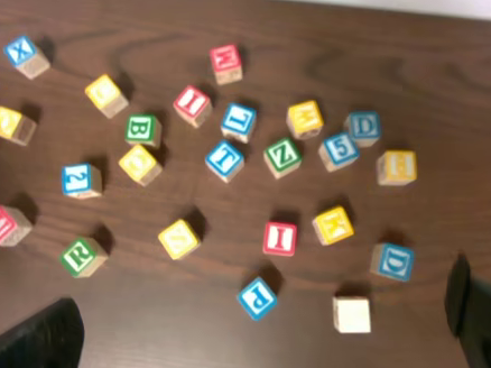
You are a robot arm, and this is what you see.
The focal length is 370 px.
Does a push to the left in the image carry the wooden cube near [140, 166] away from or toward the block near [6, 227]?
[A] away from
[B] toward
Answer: B
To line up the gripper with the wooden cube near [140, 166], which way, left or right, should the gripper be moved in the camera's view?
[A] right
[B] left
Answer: B
